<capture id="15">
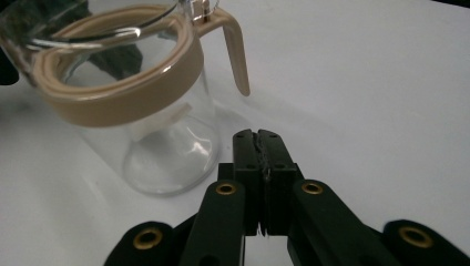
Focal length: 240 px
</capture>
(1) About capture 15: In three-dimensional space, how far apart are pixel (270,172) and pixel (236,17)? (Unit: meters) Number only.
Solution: 0.281
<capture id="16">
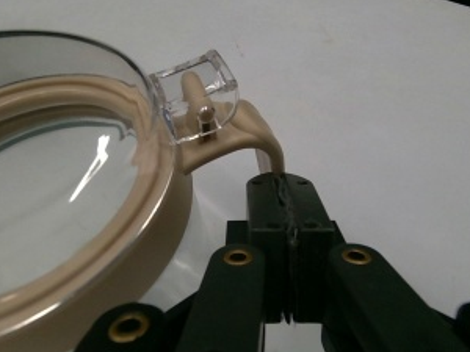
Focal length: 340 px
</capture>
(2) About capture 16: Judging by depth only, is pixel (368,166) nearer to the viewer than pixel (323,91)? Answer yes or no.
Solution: Yes.
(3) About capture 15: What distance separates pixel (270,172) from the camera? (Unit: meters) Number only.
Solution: 0.077
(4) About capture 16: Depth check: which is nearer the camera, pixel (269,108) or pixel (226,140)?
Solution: pixel (226,140)
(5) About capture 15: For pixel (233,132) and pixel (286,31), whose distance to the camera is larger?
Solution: pixel (286,31)
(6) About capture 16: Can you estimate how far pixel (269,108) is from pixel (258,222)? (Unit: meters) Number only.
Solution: 0.159
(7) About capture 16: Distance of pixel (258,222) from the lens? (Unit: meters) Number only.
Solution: 0.081
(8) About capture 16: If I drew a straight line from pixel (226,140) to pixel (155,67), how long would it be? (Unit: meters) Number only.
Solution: 0.207
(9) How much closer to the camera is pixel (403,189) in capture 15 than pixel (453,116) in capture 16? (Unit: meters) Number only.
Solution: 0.056
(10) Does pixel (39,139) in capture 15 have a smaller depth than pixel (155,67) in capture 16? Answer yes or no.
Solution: Yes.
